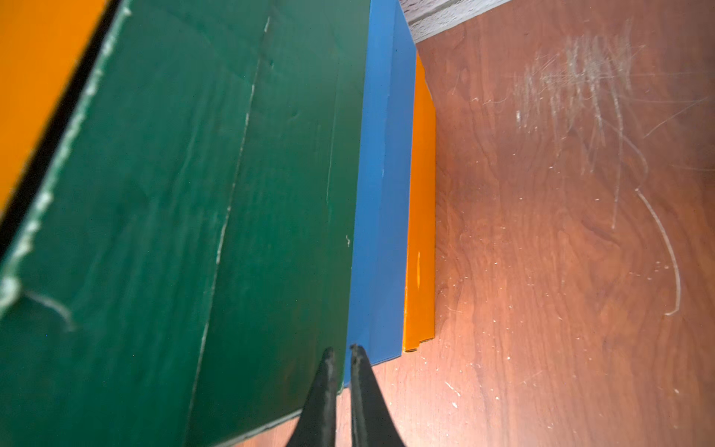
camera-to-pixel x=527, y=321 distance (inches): 11
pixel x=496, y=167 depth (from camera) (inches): 13
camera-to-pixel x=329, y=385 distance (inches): 3
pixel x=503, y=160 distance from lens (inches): 13
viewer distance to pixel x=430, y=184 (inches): 14
